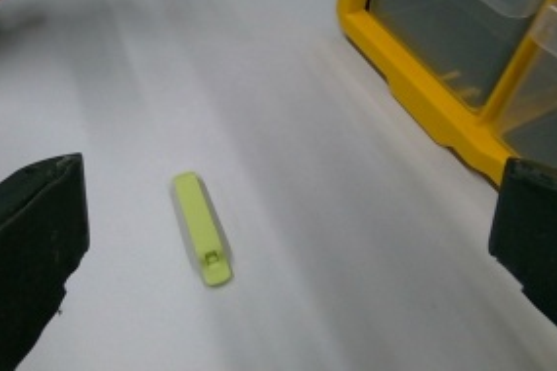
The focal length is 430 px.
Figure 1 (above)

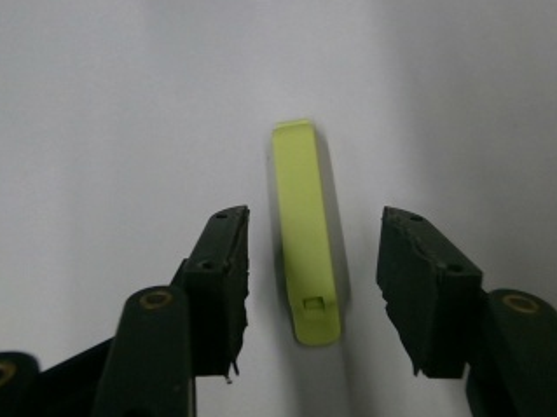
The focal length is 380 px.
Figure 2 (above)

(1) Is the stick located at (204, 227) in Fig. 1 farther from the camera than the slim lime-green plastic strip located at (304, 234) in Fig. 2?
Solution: yes
